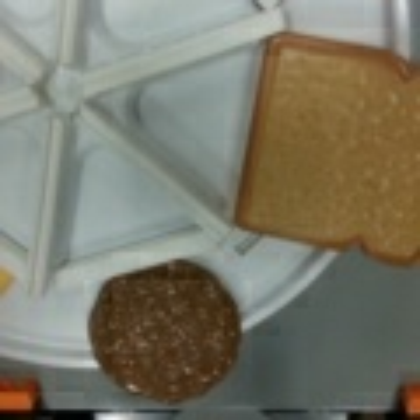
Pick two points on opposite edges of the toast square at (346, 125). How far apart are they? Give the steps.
Actual size: about 8.0 cm
Edge pixels: (324, 248), (361, 48)
Size in the image = sqrt((361 - 324)^2 + (248 - 48)^2) = 203 px
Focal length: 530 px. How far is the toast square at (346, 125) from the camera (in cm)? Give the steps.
Depth = focal length * actual size / size in the image = 530 * 8.0 / 203 = 20.9 cm
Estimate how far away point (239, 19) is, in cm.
20.4
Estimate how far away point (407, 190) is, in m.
0.21
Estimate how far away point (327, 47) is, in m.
0.20
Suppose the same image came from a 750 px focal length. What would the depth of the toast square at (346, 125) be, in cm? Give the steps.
Depth = focal length * actual size / size in the image = 750 * 8.0 / 203 = 29.6 cm
